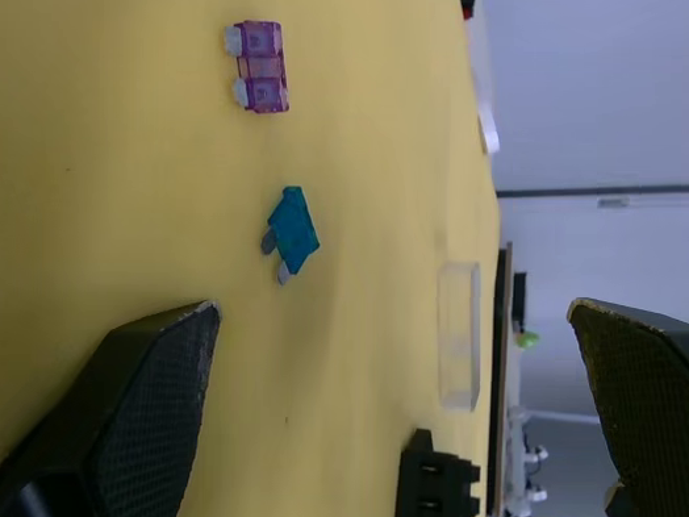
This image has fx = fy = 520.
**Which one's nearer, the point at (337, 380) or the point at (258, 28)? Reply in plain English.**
Of the two, the point at (337, 380) and the point at (258, 28), the one nearest the camera is the point at (258, 28).

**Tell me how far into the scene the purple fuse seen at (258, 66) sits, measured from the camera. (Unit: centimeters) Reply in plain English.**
Measured from the camera, the purple fuse seen at (258, 66) is 11.5 centimetres away.

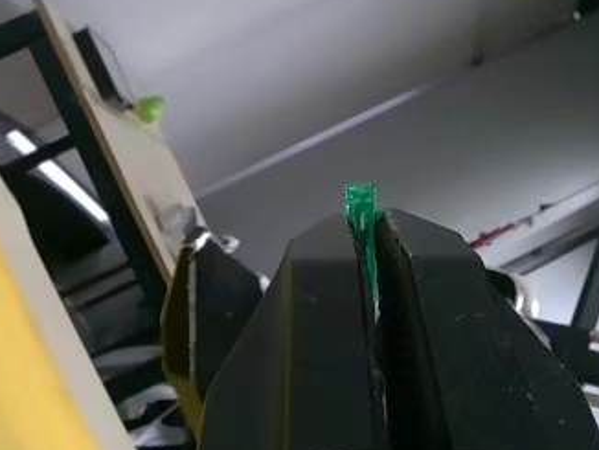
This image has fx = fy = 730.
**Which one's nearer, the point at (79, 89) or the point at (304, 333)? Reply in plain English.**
Of the two, the point at (79, 89) and the point at (304, 333), the one nearest the camera is the point at (304, 333).

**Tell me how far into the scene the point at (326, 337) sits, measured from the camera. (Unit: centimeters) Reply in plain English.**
Measured from the camera, the point at (326, 337) is 6.8 centimetres away.

